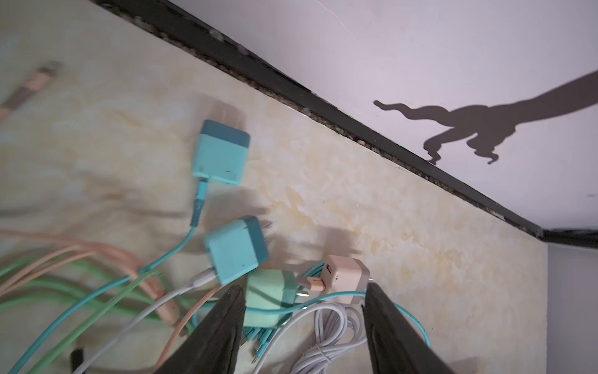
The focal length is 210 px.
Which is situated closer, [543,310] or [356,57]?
[356,57]

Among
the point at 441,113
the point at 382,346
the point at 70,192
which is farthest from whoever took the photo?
the point at 441,113

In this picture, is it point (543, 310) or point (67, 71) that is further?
point (543, 310)

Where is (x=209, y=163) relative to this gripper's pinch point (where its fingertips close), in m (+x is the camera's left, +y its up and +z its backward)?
(0.078, 0.062, -0.081)

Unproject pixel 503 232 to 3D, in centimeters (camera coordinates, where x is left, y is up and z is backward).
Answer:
(-44.1, -11.1, -45.8)

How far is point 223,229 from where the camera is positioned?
0.582 ft

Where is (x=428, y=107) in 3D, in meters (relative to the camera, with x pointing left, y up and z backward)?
(-0.160, 0.083, -0.265)

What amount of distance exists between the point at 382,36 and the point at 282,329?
0.897ft

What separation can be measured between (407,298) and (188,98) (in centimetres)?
36.8

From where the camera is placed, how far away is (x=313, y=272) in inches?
9.36

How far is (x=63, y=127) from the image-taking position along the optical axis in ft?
0.505

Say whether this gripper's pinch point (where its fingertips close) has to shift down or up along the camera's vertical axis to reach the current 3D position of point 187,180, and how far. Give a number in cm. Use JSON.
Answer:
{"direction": "up", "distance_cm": 4.9}

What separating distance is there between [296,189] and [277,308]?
11.1 cm

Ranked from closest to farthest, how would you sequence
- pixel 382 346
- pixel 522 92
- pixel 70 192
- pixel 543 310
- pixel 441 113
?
1. pixel 382 346
2. pixel 70 192
3. pixel 522 92
4. pixel 441 113
5. pixel 543 310

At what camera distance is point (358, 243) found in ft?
0.898

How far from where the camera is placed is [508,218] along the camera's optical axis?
500 millimetres

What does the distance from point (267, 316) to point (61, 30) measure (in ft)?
0.876

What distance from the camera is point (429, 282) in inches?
13.11

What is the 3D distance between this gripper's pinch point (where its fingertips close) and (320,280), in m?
0.147

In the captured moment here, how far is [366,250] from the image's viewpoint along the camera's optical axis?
10.98 inches

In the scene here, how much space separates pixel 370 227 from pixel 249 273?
6.70 inches

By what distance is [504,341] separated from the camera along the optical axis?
1.406ft

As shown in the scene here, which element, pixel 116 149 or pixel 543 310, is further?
pixel 543 310

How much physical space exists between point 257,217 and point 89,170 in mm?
137

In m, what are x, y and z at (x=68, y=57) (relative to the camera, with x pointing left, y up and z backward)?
(0.177, 0.085, -0.157)

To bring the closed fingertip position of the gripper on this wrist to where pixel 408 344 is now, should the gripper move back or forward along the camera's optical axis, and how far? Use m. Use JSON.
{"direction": "back", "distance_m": 0.033}

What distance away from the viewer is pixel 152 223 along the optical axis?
0.175 meters
